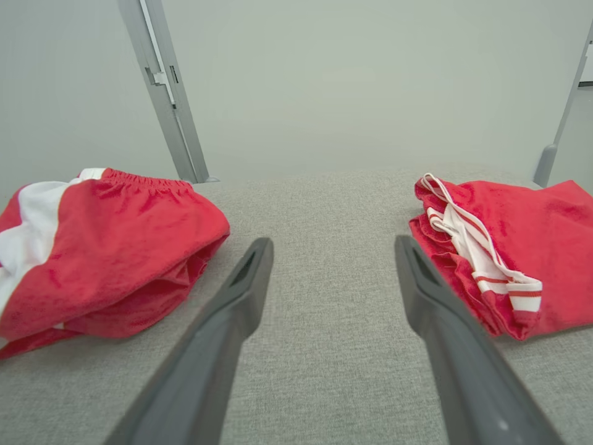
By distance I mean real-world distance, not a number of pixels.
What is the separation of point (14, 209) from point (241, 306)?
0.794 ft

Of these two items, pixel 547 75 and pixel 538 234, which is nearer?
pixel 538 234

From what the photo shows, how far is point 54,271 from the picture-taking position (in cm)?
18.9

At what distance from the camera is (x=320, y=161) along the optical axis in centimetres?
78.7

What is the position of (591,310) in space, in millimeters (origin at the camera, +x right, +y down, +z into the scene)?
(204, 61, 189)

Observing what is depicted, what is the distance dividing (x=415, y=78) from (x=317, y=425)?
738 millimetres

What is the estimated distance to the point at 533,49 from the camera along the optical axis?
0.66 m

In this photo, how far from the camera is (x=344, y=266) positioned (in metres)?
0.27

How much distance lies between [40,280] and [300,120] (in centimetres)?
63.6

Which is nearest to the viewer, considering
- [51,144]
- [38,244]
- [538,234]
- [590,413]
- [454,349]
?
[454,349]

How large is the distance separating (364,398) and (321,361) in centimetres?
3.5

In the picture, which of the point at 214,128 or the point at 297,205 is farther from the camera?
the point at 214,128

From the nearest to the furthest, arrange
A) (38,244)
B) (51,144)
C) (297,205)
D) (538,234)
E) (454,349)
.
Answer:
1. (454,349)
2. (38,244)
3. (538,234)
4. (297,205)
5. (51,144)

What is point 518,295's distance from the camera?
17.7 cm

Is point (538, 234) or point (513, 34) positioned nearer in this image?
point (538, 234)

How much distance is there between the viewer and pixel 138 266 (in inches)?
8.06

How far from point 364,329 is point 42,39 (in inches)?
32.64

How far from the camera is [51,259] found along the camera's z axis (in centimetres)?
19.6

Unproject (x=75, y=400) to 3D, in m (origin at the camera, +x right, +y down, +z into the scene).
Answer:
(-0.139, 0.111, 0.196)

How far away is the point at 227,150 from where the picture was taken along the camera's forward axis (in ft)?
2.52

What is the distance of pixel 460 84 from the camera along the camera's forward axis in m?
0.70

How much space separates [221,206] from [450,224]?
10.23 inches

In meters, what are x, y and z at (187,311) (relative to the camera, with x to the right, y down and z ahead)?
(-0.084, 0.069, 0.242)
